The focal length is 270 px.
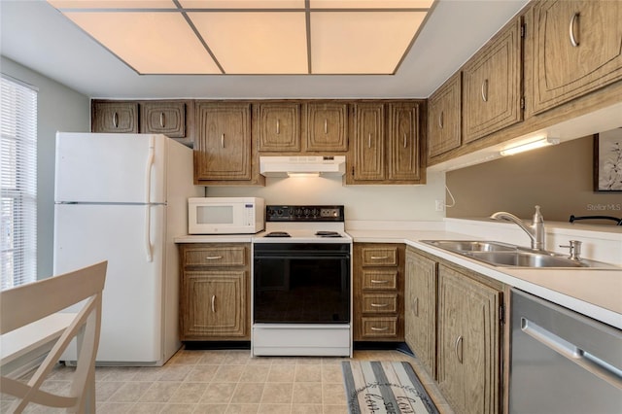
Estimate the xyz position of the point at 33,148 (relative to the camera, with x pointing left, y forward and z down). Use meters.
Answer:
(2.15, 2.09, -0.45)

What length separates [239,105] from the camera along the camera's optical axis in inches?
99.5

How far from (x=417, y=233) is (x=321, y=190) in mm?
1002

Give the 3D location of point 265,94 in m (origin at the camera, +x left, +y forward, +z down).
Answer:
(0.41, 2.45, -1.02)

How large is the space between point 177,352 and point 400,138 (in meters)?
2.67

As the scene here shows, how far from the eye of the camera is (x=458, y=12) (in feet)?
4.56

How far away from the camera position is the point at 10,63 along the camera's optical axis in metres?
1.92

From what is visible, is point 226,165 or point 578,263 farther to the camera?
point 226,165

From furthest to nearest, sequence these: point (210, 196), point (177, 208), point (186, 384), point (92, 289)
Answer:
1. point (210, 196)
2. point (177, 208)
3. point (186, 384)
4. point (92, 289)

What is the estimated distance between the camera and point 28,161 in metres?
2.07

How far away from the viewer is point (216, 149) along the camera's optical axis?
8.34ft

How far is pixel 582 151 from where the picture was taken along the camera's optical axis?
7.92ft

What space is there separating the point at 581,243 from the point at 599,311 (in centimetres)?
88

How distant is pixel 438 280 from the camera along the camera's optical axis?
161 cm

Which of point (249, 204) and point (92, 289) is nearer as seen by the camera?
point (92, 289)

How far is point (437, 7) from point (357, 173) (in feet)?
4.52

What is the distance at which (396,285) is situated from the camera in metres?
2.17

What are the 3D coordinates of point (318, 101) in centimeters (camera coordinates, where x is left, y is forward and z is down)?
(-7, 251, -98)

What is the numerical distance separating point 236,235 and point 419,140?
73.2 inches

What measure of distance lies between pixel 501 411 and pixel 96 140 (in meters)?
2.77

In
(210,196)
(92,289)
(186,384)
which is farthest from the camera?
(210,196)

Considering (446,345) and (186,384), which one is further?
(186,384)

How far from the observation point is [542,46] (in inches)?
47.6
